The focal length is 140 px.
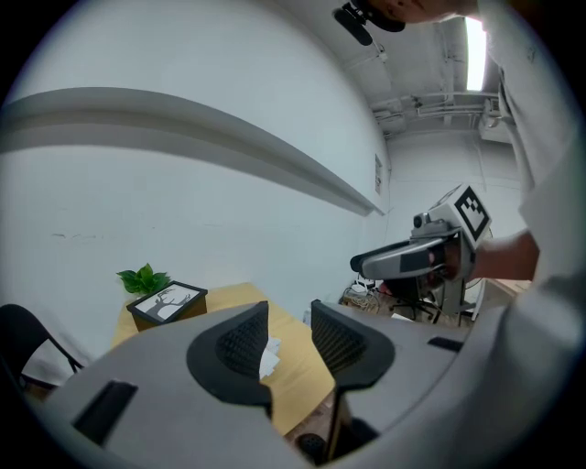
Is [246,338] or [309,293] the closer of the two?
[246,338]

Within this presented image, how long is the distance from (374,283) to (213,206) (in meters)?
2.017

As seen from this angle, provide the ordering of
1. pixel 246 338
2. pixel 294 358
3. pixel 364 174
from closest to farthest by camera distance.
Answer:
pixel 246 338 < pixel 294 358 < pixel 364 174

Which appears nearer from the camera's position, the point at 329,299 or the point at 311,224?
the point at 311,224

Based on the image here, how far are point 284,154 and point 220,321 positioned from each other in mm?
829

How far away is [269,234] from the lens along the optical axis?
0.800 metres

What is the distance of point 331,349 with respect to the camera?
0.068 metres

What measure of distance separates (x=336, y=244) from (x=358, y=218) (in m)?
0.627

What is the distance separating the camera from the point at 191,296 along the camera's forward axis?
13.79 inches

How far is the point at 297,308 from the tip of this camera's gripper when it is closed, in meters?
1.116

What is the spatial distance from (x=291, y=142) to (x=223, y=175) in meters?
0.372

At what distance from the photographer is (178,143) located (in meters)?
0.408

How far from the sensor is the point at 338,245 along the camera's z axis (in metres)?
1.408

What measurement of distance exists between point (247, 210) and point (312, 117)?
713 mm

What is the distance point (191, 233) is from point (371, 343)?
66.8 centimetres

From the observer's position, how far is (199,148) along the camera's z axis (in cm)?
47.5

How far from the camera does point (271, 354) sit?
0.918 feet

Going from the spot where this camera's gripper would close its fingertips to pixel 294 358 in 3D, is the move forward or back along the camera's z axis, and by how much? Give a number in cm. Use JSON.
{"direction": "forward", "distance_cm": 20.2}

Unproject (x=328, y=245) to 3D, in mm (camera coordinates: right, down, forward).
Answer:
(321, 97, 1260)

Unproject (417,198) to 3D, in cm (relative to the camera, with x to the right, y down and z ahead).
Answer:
(225.7, -66.2, 196.7)

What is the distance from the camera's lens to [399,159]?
7.169 ft

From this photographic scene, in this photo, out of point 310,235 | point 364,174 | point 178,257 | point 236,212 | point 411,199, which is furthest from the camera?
point 411,199

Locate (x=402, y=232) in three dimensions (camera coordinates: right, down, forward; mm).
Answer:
(1976, -45, 2135)

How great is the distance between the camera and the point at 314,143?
74.4 cm

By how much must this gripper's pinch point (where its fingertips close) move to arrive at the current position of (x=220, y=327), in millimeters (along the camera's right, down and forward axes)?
(-51, 1, -44)

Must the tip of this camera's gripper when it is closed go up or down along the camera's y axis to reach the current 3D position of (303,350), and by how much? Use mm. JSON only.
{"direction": "down", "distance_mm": 296}

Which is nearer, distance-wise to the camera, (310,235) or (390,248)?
(390,248)
